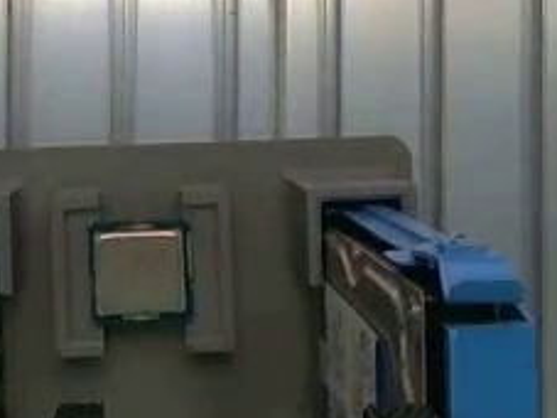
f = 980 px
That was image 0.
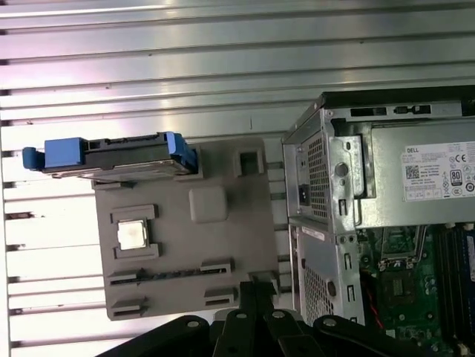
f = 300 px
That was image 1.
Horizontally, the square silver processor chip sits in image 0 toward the left.
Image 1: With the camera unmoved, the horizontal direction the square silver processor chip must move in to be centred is right.
